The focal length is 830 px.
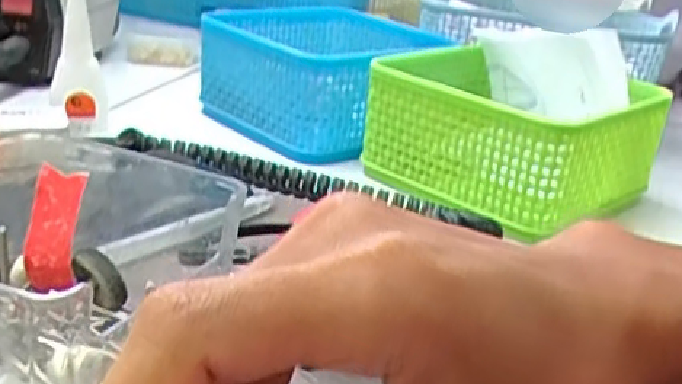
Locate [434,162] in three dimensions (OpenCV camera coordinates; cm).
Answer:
(4.9, -1.6, 43.6)

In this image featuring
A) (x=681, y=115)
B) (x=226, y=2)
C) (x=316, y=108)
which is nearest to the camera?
(x=316, y=108)

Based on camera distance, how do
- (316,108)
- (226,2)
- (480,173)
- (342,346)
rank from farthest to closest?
1. (226,2)
2. (316,108)
3. (480,173)
4. (342,346)

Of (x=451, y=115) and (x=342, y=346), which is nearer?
(x=342, y=346)

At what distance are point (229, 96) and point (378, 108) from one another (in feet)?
0.365

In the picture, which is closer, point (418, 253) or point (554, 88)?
point (418, 253)

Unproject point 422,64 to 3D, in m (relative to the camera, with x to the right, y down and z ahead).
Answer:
(0.048, -0.075, 0.490)

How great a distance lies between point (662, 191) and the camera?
0.501m

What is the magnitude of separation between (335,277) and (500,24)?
15.32 inches

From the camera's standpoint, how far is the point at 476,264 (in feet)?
0.590

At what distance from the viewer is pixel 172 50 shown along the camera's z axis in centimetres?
65.4

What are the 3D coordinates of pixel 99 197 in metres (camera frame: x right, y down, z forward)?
(-0.086, 0.002, 0.293)

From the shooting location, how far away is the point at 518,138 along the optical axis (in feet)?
1.315

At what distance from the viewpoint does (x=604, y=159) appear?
42.8cm

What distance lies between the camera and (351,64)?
46.7 cm

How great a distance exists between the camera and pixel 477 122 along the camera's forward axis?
41.3 cm

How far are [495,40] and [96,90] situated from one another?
24.1 centimetres

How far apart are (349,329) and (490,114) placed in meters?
0.269

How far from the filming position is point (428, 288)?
163 mm

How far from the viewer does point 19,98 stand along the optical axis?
548 millimetres

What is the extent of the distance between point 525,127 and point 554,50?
0.341ft

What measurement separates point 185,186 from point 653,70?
0.369 metres

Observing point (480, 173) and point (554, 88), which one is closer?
point (480, 173)
